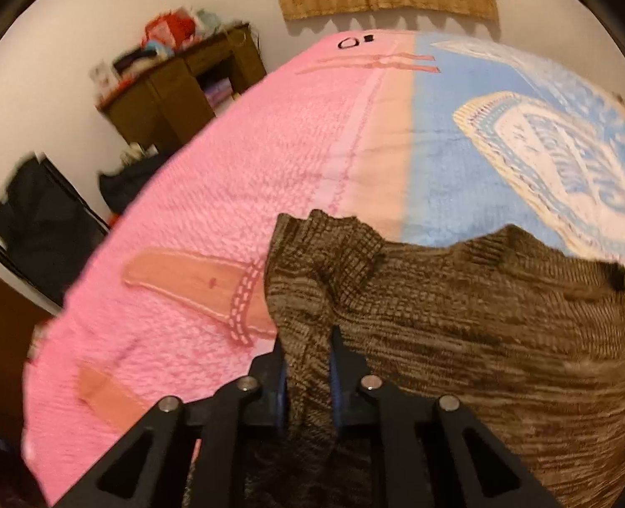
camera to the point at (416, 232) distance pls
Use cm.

15.4 centimetres.

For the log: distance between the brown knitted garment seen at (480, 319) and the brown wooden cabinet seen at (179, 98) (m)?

1.568 metres.

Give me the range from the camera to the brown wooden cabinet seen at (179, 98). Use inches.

42.9 inches.

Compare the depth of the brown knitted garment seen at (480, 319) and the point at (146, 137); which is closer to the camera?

The brown knitted garment seen at (480, 319).

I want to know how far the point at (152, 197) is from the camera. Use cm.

26.1 centimetres.

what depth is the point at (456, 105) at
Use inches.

9.3 inches.

